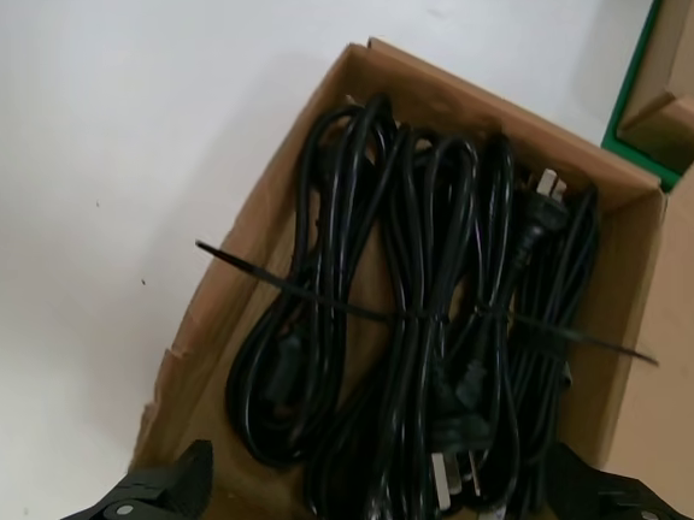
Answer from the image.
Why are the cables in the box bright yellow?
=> They aren't yellow; the cables are black.
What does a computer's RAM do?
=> It temporarily holds the data and programs the computer is currently using.
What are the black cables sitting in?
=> They are sitting in an open cardboard box.
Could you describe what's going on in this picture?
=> An open brown cardboard box filled with bundled black power cords sits on a white surface. The bundles are held together with black ties whose ends stick out. Parts of a black gripper show at the bottom edge, and there is more cardboard and a green edge on the right.
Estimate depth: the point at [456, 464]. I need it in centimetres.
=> About 20.8 centimetres.
